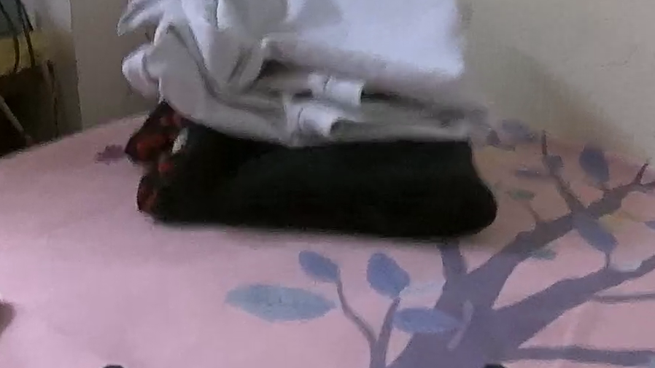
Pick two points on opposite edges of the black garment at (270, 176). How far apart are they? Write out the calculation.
Real size ≈ 19.8 cm
Edges: (146, 163), (495, 202)
Apparent size = sqrt((495 - 146)^2 + (202 - 163)^2) = 351 px
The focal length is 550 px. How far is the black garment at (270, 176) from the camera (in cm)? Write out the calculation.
Depth = focal length * real size / apparent size = 550 * 19.8 / 351 = 31.0 cm
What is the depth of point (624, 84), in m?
0.405
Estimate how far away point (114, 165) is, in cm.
37.1
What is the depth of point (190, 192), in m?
0.291
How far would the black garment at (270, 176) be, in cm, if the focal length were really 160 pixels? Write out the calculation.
Depth = focal length * real size / apparent size = 160 * 19.8 / 351 = 9.0 cm
